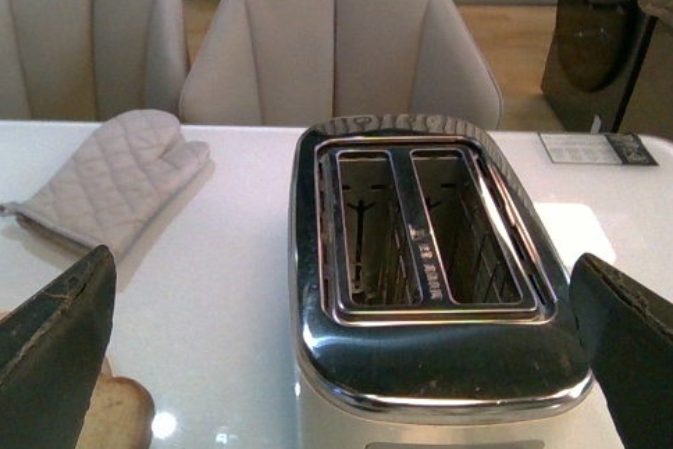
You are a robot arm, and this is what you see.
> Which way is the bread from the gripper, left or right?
Left
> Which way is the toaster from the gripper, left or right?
Right
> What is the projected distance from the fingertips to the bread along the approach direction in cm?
13.8 cm
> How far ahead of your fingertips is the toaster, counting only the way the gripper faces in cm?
10.0 cm
